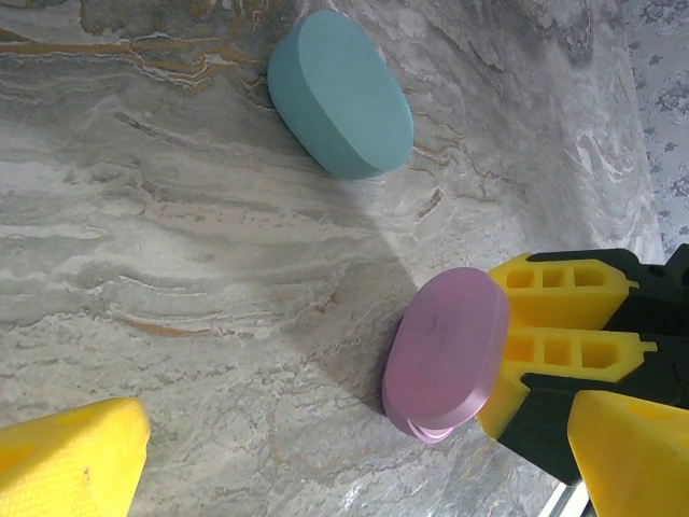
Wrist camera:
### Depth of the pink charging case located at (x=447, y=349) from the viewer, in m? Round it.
~0.14 m

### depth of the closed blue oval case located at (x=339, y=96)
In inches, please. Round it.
~5 in

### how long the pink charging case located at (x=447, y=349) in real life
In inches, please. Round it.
~3 in

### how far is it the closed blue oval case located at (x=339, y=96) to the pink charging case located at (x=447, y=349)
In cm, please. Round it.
~9 cm

